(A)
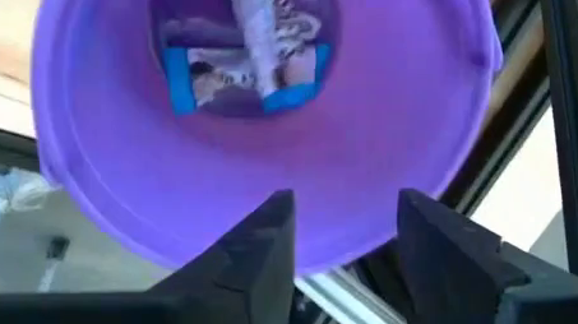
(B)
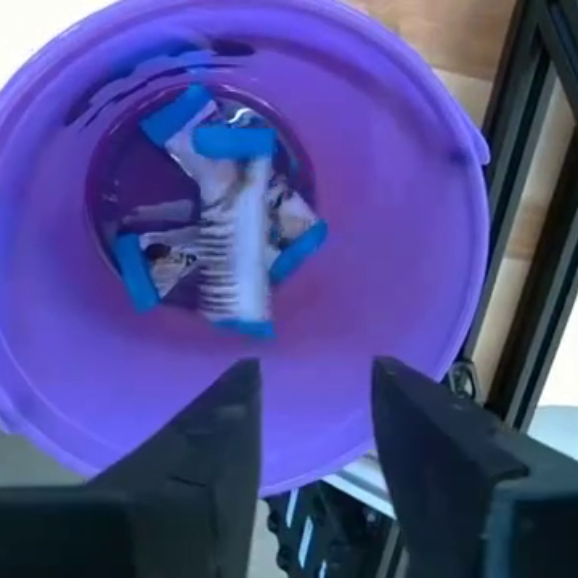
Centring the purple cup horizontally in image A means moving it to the left.
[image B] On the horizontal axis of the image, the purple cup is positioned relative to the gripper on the left.
